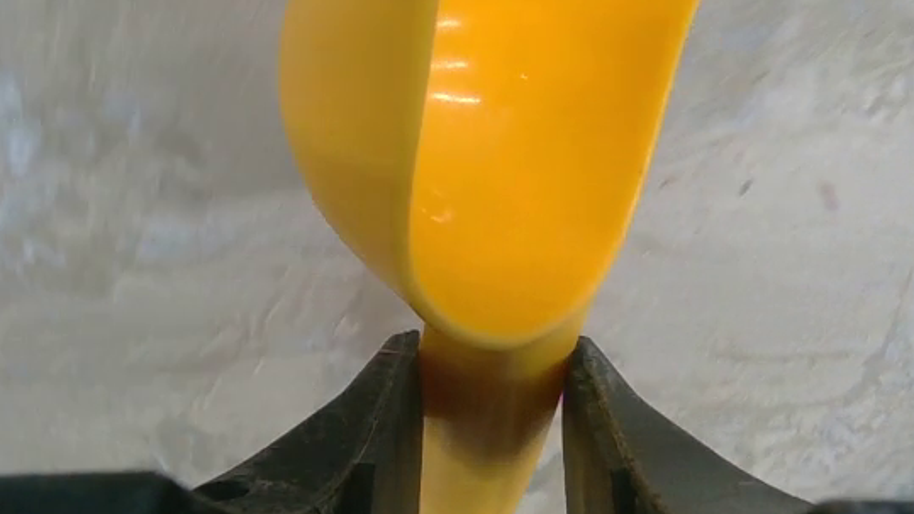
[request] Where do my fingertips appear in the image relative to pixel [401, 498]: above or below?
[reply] above
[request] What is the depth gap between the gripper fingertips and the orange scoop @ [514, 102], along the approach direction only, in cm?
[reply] approximately 2.9 centimetres
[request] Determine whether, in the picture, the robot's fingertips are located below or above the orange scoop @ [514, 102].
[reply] below
